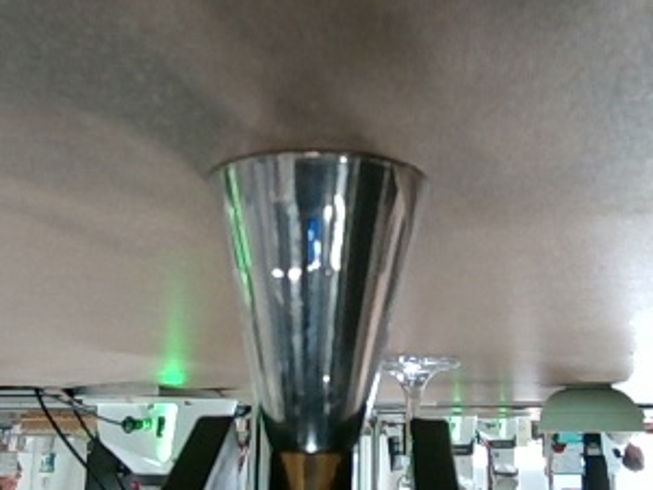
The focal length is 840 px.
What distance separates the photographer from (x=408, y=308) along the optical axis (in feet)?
1.06

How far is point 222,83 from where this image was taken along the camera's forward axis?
111 millimetres

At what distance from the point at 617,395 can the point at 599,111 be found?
1.02 metres

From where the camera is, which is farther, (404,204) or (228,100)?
(404,204)

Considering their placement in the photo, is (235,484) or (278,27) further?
(235,484)

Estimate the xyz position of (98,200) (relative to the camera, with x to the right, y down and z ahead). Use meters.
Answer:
(-0.045, -0.009, 0.171)

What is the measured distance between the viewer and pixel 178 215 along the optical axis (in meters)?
0.18

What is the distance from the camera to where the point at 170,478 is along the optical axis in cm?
14.2

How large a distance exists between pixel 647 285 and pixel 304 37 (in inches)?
7.98

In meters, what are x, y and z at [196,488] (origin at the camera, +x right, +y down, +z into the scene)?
(-0.021, 0.039, 0.140)

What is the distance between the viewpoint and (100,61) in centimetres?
10.5

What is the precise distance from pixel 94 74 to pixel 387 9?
41mm

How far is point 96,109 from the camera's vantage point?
12.1 centimetres

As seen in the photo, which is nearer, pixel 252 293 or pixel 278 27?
pixel 278 27

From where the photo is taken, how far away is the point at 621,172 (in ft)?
0.48

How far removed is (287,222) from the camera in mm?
143

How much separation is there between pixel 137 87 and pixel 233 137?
0.02 m

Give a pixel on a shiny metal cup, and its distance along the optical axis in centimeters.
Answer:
(315, 293), 14.5 centimeters
